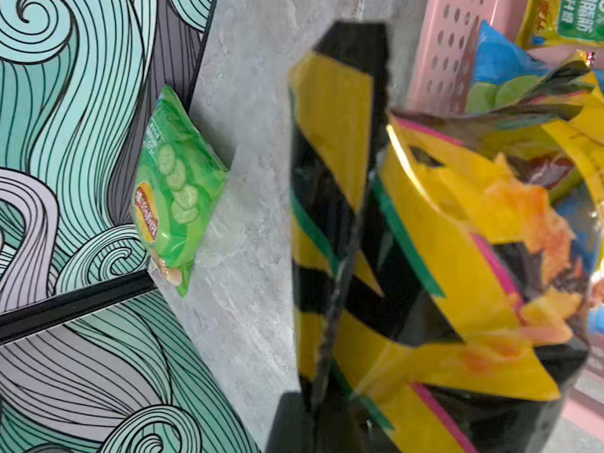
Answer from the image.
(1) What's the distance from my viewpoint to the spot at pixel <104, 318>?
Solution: 67.9 centimeters
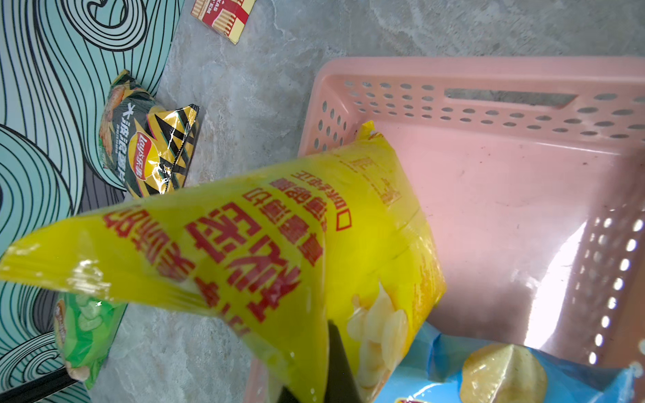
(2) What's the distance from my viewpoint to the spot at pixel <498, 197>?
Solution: 19.5 centimeters
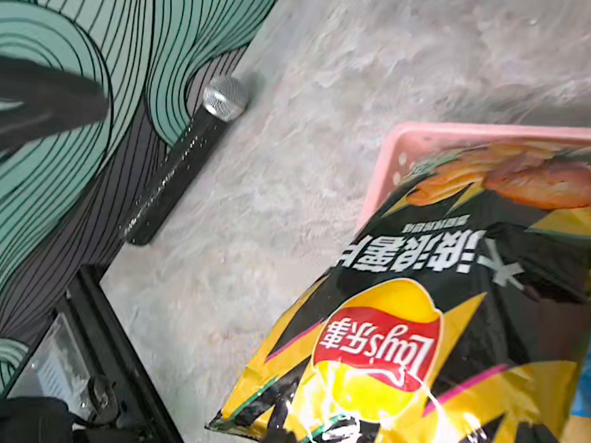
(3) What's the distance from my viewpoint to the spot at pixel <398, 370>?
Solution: 18.7 centimeters
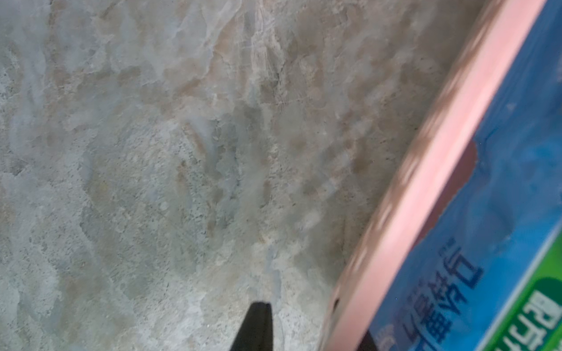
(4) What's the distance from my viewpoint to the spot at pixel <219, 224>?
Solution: 17.1 centimeters
